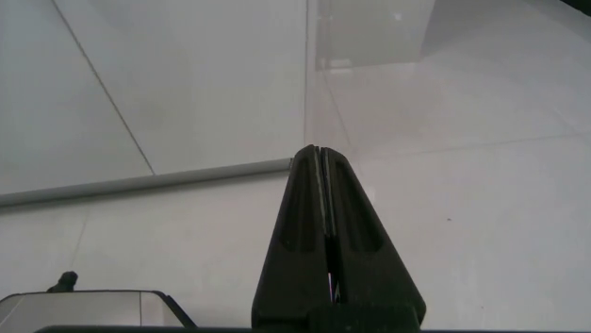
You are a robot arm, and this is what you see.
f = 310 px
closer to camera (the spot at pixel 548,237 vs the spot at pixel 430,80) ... the spot at pixel 548,237
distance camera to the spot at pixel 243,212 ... 33.0 inches
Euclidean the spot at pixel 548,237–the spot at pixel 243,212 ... 31.1 inches
